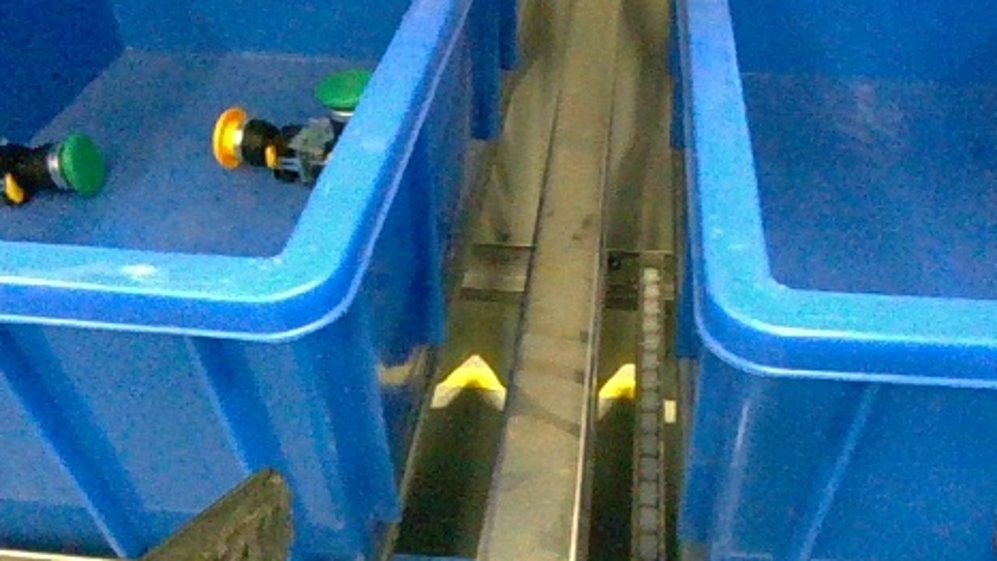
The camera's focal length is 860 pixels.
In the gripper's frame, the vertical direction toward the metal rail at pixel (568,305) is down.
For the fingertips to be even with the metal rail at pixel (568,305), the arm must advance 10.9 in.
